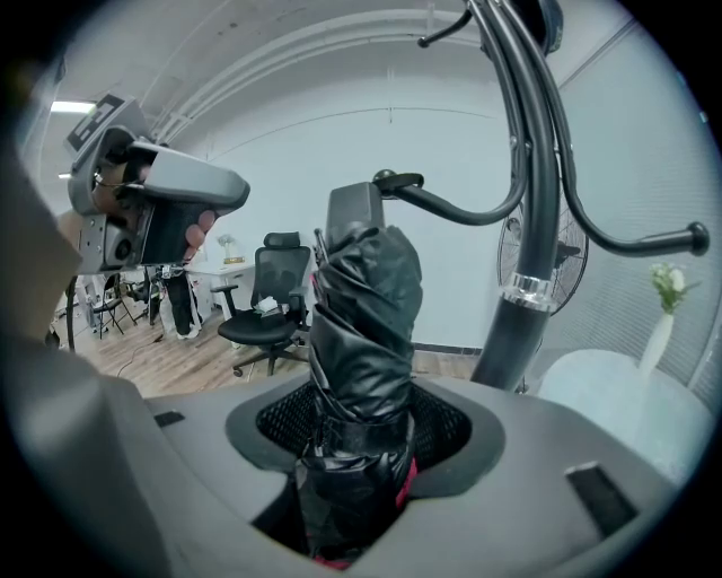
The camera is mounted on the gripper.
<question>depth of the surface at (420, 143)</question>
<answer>Estimated at 1.115 m.</answer>
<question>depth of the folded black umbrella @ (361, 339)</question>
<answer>Estimated at 0.074 m.</answer>
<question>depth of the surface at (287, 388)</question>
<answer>Estimated at 0.072 m.</answer>
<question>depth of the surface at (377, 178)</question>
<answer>Estimated at 0.126 m.</answer>
